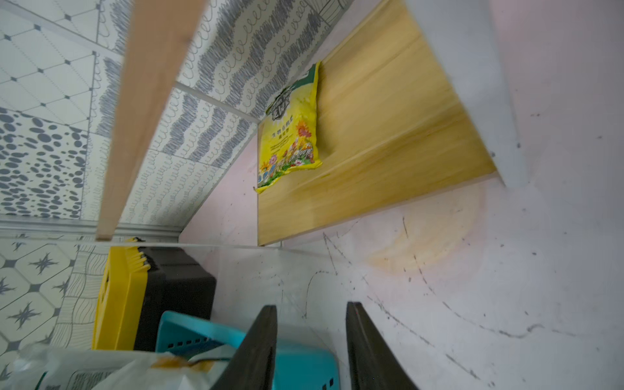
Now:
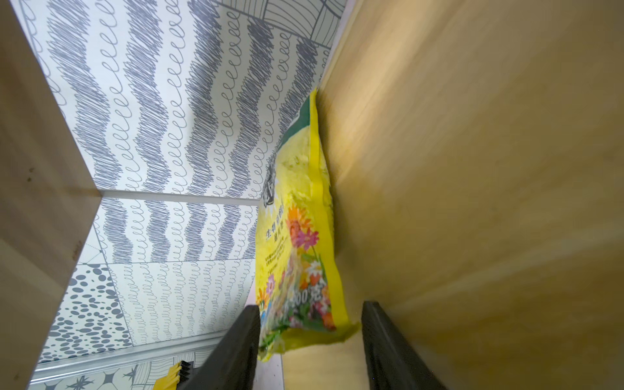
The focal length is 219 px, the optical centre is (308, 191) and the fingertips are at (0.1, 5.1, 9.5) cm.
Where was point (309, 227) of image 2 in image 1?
[308, 130]
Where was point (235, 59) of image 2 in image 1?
[263, 5]
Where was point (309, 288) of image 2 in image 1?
[306, 149]
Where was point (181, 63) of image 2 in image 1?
out of view
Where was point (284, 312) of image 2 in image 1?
[291, 159]
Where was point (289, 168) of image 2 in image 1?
[300, 102]
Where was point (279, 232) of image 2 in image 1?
[284, 134]
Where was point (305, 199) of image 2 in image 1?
[307, 119]
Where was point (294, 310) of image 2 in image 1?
[298, 157]
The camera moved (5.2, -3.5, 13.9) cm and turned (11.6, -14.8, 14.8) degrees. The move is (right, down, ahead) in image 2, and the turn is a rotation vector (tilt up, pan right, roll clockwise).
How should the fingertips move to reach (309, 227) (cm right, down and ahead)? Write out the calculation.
Same point in image 1: (308, 130)
Lens distortion: small, but non-square pixels can throw off triangulation
Depth by eye ≈ 10.6 cm
Right of the camera ≈ 0.0 cm
Down from the camera ≈ 1.6 cm
From the fingertips = (right, down, depth) - fingertips = (0.0, 1.6, 10.6) - (0.1, 5.1, 9.5) = (-0.1, -3.5, 1.1) cm
Between the fingers? no
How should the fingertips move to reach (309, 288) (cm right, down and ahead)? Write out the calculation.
Same point in image 1: (306, 149)
Lens distortion: small, but non-square pixels can throw off triangulation
Depth by eye ≈ 8.7 cm
Right of the camera ≈ 0.0 cm
Down from the camera ≈ 3.6 cm
From the fingertips = (right, down, depth) - fingertips = (0.0, 3.6, 8.7) - (0.1, 5.1, 9.5) = (-0.1, -1.5, -0.8) cm
Between the fingers? maybe
